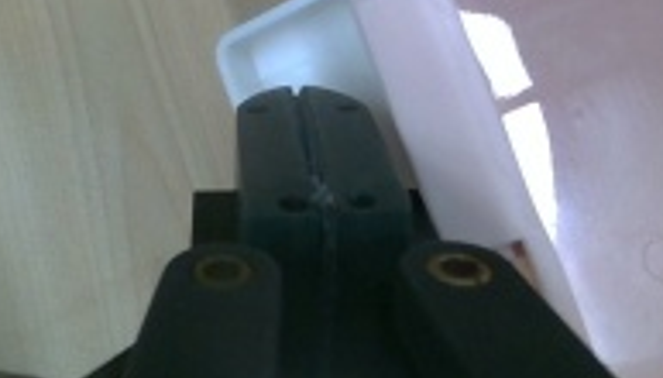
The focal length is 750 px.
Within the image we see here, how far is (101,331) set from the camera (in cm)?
21.9

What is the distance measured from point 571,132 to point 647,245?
0.035 meters

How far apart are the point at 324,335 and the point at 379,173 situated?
0.76 inches

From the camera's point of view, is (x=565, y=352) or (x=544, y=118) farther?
(x=544, y=118)

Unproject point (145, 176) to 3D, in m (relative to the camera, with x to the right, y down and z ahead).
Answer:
(-0.055, -0.004, 0.216)

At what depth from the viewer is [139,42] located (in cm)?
21.5

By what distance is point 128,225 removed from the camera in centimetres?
21.7

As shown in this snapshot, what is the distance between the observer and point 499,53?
0.683 ft

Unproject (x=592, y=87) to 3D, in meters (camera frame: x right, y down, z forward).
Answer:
(0.069, -0.028, 0.208)

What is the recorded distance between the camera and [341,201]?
0.084 m

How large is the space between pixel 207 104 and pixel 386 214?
0.464 ft

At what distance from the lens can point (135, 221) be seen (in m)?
0.217

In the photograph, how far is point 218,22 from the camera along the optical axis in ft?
0.700

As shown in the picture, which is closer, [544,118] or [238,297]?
[238,297]

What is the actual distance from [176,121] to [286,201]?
138mm

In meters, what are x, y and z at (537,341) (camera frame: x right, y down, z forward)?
(0.017, 0.012, 0.066)

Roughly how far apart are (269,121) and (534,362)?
0.052m

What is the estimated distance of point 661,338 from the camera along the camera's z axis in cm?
21.2

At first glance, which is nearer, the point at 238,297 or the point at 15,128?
the point at 238,297

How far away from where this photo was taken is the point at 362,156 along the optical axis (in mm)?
92

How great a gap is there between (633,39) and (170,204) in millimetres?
135
